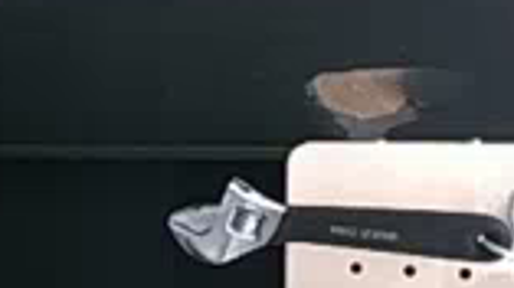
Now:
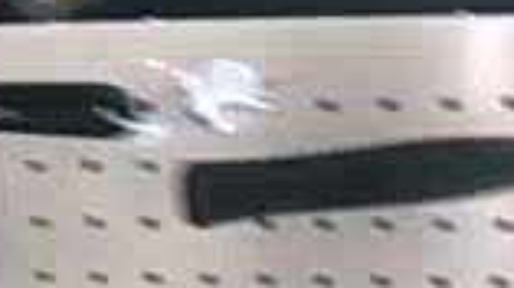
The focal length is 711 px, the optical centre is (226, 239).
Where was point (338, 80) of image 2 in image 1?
out of view
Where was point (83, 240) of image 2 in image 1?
out of view
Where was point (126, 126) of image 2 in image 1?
[506, 255]
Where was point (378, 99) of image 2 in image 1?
out of view
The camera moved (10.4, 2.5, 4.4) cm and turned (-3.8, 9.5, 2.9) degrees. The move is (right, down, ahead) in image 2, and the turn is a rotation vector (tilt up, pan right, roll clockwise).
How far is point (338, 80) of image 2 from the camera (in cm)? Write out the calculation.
Same point in image 1: out of view, so can't triangulate
Estimated depth ≈ 33.9 cm
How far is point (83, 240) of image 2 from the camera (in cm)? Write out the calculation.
Same point in image 1: out of view, so can't triangulate
Estimated depth ≈ 37.1 cm
